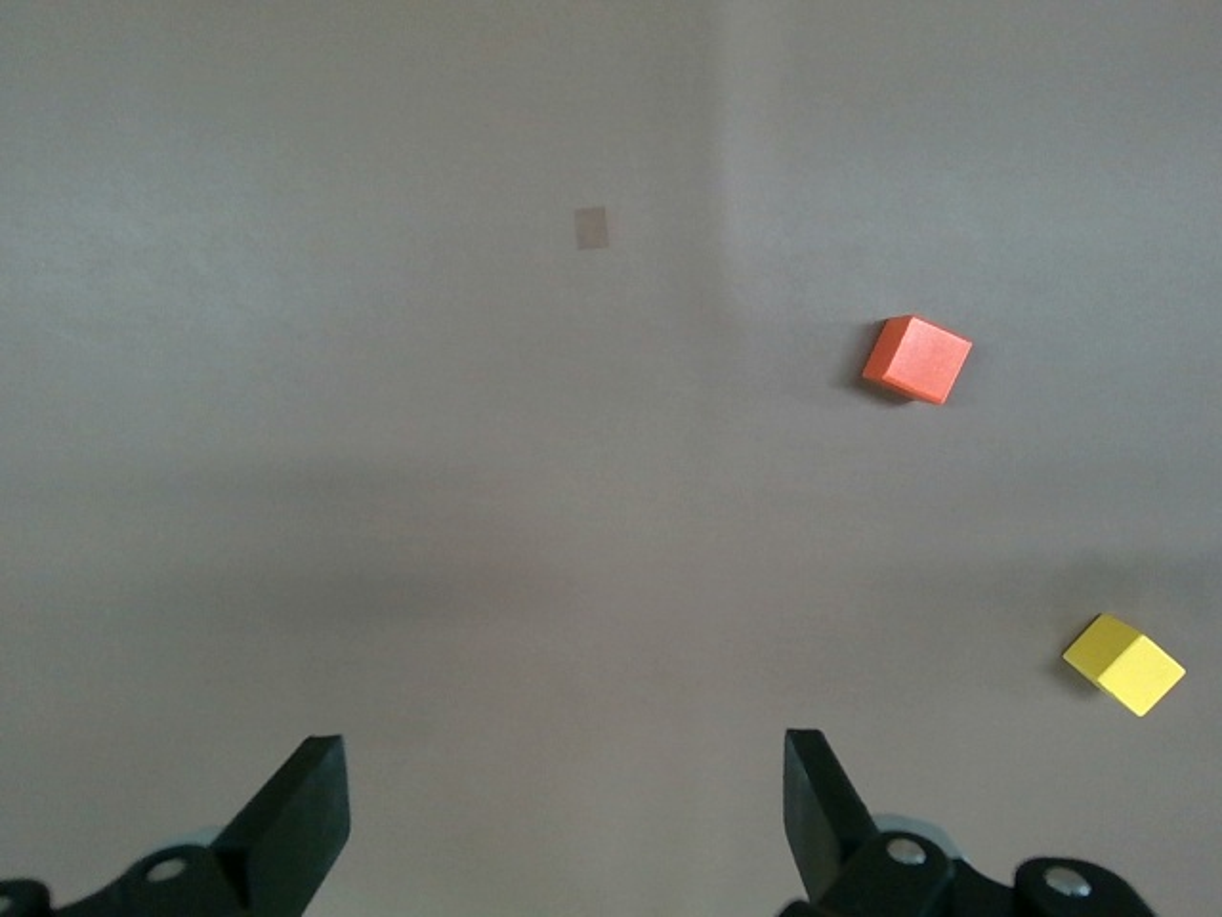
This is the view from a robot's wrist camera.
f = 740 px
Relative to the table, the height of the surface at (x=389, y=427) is 0.0 inches.
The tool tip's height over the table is 16.4 inches.
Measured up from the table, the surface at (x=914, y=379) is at 1.7 inches.
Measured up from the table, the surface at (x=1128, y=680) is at 1.8 inches.
